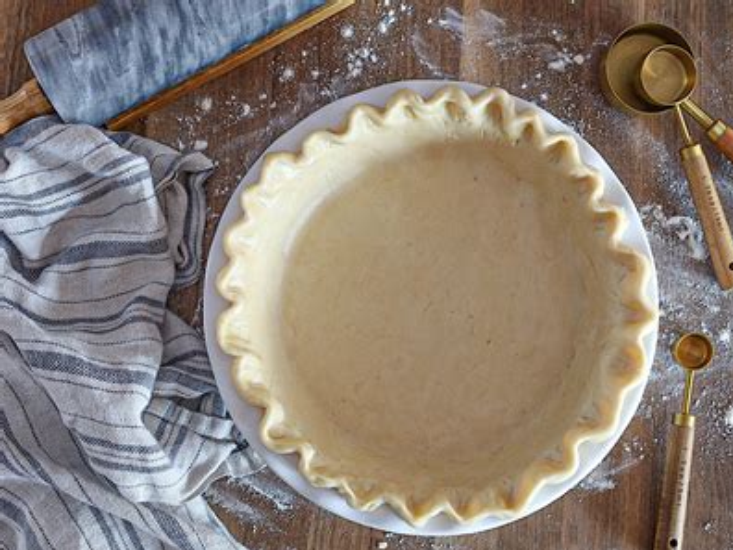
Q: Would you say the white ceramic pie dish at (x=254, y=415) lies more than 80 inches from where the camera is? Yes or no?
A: No
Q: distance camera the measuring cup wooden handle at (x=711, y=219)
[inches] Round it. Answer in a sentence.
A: That's 38 inches.
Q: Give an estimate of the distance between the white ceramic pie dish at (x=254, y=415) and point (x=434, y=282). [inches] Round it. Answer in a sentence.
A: That's roughly 5 inches.
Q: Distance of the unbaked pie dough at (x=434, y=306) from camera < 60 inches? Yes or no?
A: Yes
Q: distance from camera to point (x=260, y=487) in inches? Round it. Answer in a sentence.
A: It's about 38 inches away.
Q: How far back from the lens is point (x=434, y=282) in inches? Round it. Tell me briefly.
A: About 37 inches.
